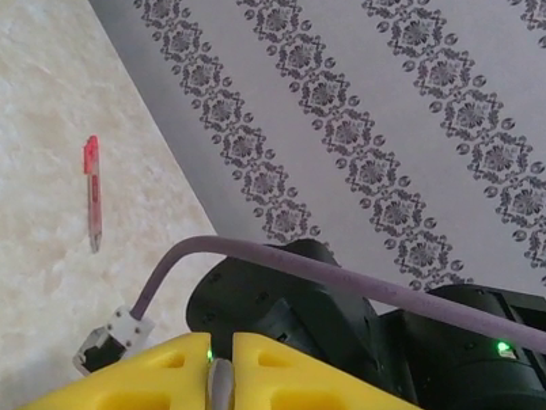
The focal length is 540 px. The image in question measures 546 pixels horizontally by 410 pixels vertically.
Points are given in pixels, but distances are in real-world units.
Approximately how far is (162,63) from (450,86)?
0.39 meters

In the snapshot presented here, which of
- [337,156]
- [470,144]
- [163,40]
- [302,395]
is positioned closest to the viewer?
[302,395]

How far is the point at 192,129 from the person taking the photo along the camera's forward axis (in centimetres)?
76.2

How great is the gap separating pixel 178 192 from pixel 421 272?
0.32 meters

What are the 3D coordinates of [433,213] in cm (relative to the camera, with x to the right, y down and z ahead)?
(19.6, 1.0, 68.4)

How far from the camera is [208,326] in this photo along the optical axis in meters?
0.24

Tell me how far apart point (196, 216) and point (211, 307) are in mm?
435

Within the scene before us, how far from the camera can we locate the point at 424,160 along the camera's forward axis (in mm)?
680

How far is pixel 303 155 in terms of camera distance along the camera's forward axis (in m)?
0.72

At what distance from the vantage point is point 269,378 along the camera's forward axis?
74 millimetres

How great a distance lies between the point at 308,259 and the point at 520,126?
0.52 metres

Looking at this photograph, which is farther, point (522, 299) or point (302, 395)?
point (522, 299)

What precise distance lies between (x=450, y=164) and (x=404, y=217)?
8.5cm

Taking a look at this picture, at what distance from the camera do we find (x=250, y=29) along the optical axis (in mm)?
720

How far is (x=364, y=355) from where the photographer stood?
0.788ft

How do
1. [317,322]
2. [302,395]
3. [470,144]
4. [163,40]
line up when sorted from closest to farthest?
[302,395] → [317,322] → [470,144] → [163,40]

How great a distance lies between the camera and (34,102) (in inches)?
19.59

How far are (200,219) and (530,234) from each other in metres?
0.39

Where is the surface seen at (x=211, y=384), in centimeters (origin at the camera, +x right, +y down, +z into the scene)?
(-0.9, 2.5, 7.6)

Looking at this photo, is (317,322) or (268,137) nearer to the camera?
(317,322)

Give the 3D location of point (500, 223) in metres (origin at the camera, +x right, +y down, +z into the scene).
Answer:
(0.267, 0.020, 0.665)

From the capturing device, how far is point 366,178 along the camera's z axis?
702 mm

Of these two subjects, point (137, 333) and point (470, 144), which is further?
point (470, 144)
